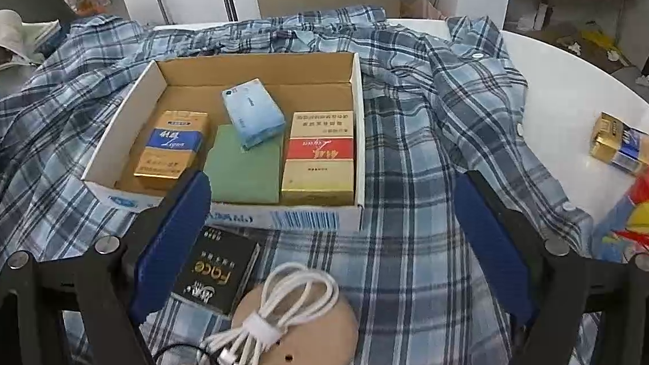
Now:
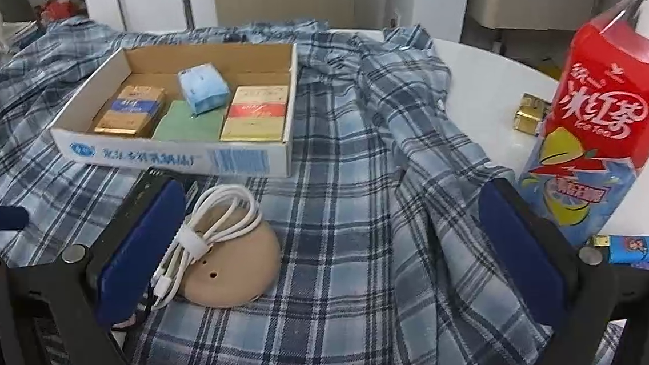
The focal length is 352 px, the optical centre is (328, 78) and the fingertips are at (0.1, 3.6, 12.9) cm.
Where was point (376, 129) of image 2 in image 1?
[454, 167]
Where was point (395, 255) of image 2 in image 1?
[474, 323]
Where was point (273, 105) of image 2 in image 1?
[339, 141]
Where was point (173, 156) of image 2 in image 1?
[229, 215]
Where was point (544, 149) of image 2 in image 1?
[632, 216]
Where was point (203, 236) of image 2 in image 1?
[277, 325]
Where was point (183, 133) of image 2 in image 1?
[238, 185]
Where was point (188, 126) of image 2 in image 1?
[242, 171]
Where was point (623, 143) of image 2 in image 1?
out of view
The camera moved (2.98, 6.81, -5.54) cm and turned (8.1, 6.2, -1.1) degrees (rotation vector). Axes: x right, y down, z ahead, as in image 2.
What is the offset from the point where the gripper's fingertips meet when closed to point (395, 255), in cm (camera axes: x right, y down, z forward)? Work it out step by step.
Match in image 1: (474, 323)
Lens distortion: too large to triangulate
Depth by eye ≈ 21.3 cm
Right of the camera ≈ 4.5 cm
Down from the camera ≈ 11.9 cm
From the fingertips = (right, down, depth) − fingertips = (4.5, 11.9, 21.3) − (0.1, 3.6, 12.9) = (4.4, 8.3, 8.4) cm
Between the fingers? no
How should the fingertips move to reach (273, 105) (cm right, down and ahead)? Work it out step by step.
Match in image 1: (339, 141)
Lens distortion: small
With the camera's turn undone = (339, 141) rotated by (-8.1, -6.2, 1.1) degrees = (299, 194)
Shift in y = 194 − 105 = 89 px
Pixels from centre = 194 − 78 = 116 px
Depth = (focal length × move down − pixels from centre × move ahead) ÷ shift = (352 × 6.81 − 116 × (-5.54)) ÷ 89 = (2397.12 − (-642.64)) ÷ 89 = 3039.76 ÷ 89 = 34.2 cm
Right of the camera = (x − centre x) × depth ÷ focal length = (273 − 328) × 34.2 ÷ 352 = -5.3 cm
Down from the camera = (y − centre y) × depth ÷ focal length = (105 − 78) × 34.2 ÷ 352 = 2.6 cm
From the fingertips = (right, down, depth) − fingertips = (-5.3, 2.6, 34.2) − (0.1, 3.6, 12.9) = (-5.4, -1.0, 21.3) cm
Between the fingers? no
